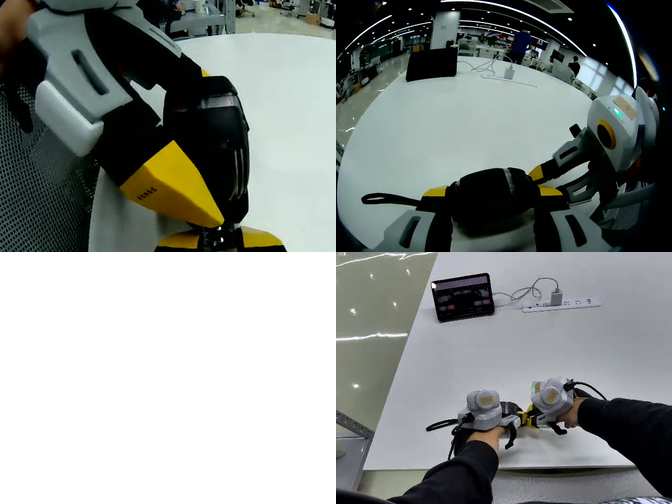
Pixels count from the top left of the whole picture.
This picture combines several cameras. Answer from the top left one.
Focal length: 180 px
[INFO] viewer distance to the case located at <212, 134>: 8.6 centimetres
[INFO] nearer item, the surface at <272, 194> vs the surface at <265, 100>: the surface at <272, 194>
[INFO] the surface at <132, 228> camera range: 13.3 centimetres
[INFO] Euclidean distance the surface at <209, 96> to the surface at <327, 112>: 18.2 centimetres
